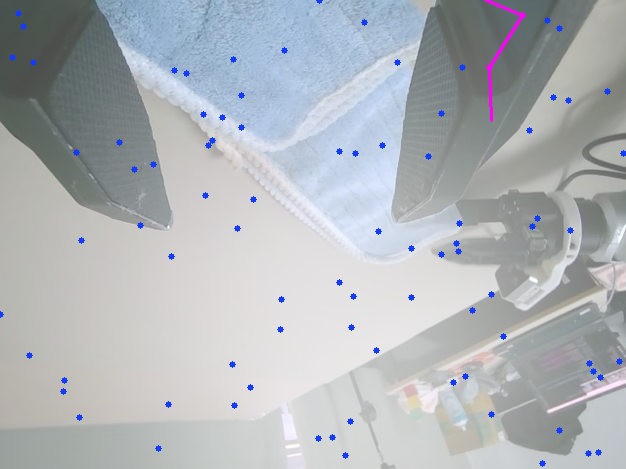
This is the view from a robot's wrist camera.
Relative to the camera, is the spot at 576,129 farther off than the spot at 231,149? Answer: yes
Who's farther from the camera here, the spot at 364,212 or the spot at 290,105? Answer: the spot at 364,212
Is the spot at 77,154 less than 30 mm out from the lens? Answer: no
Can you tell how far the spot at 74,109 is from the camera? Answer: 64 mm
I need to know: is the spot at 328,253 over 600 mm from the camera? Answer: no
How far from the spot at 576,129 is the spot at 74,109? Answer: 385 mm
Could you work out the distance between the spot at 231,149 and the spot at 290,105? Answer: 43 mm
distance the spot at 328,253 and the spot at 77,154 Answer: 308 mm
